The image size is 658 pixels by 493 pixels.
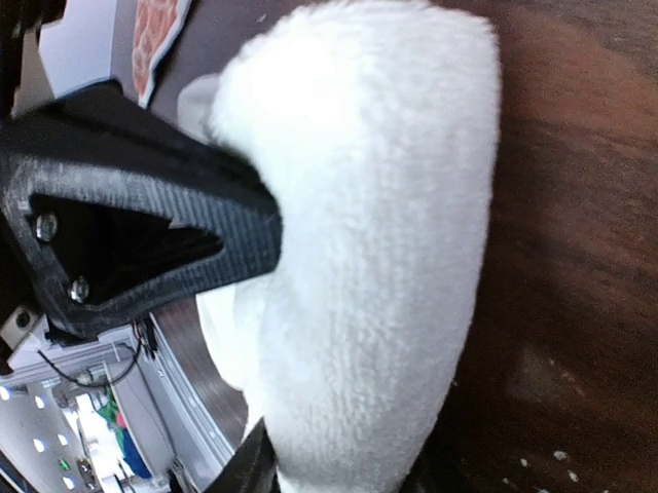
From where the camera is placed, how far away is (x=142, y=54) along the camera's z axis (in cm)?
21.2

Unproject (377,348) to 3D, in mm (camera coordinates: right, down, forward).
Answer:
(7, 17, 56)

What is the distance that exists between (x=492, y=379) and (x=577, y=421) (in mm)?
22

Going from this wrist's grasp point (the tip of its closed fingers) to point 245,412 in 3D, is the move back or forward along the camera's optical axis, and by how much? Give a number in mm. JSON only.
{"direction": "forward", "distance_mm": 103}

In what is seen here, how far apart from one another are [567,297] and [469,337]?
0.025 m

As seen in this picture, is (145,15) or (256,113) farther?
(145,15)

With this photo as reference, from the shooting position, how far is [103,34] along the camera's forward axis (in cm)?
41.9

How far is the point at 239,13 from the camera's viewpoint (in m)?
0.118

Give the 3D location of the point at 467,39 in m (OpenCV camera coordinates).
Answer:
(0.024, -0.036, 0.052)

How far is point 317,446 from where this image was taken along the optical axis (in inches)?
2.46

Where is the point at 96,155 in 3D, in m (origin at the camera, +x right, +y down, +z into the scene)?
(-0.050, -0.019, 0.060)

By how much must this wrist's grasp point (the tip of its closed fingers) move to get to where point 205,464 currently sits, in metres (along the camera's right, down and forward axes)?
(-0.164, 0.222, 0.265)

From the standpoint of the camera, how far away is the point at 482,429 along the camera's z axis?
7.3 centimetres

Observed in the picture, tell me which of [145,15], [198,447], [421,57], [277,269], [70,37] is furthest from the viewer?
[70,37]

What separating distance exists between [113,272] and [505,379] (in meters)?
0.106

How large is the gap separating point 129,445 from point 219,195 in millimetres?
836

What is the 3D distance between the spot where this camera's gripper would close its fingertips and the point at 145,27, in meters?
0.285

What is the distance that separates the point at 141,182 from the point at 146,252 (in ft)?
0.125

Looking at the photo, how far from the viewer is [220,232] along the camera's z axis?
0.069m

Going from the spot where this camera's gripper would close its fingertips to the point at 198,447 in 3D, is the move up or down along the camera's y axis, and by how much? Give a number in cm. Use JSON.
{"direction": "down", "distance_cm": 18.9}

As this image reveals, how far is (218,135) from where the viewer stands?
7.8 centimetres

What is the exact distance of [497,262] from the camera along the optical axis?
65 mm

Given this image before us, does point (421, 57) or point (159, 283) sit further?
point (159, 283)

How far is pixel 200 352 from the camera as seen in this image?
0.780 ft

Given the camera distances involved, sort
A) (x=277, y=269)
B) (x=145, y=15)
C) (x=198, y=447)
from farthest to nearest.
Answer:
(x=198, y=447) > (x=145, y=15) > (x=277, y=269)

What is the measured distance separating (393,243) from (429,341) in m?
0.018
